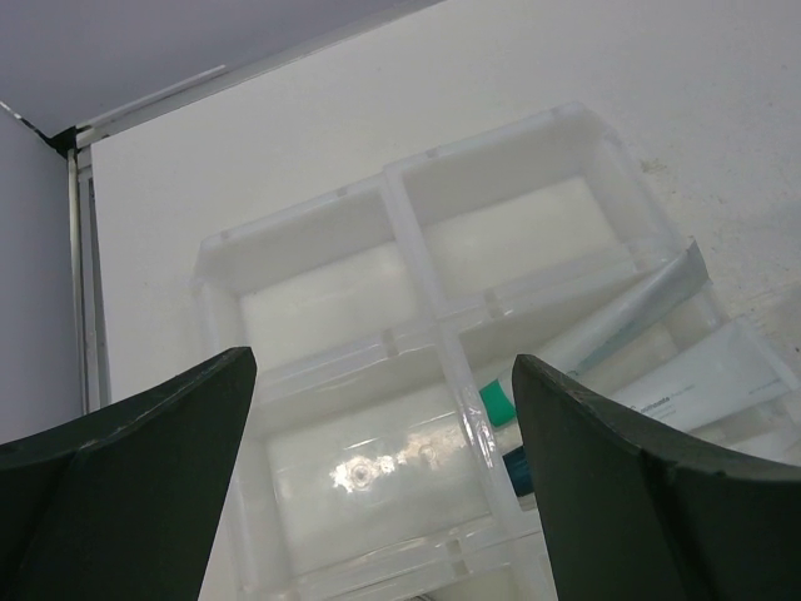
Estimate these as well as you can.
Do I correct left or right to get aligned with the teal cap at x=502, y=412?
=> right
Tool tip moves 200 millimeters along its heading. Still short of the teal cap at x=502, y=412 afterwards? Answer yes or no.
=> no
